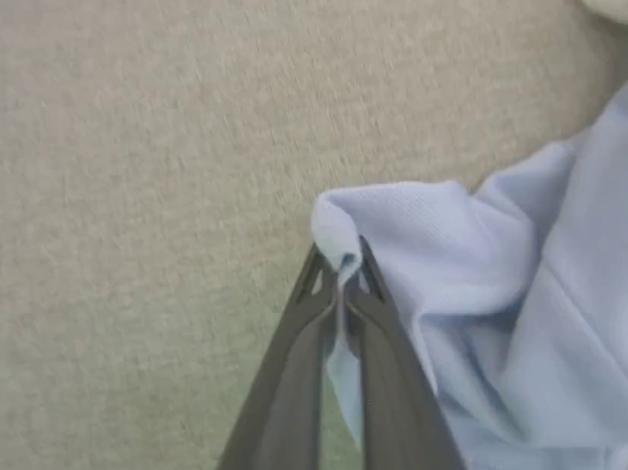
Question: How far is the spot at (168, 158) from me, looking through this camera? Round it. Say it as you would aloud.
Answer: six inches

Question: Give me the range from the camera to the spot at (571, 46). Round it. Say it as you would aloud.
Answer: five inches

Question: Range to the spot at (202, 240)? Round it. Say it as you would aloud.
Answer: five inches

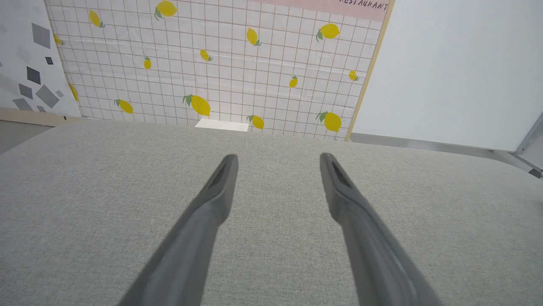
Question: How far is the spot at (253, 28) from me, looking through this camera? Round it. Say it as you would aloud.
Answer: twenty-eight inches

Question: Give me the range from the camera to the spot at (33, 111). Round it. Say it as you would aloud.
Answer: thirty-five inches

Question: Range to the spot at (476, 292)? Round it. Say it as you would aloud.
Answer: seven inches

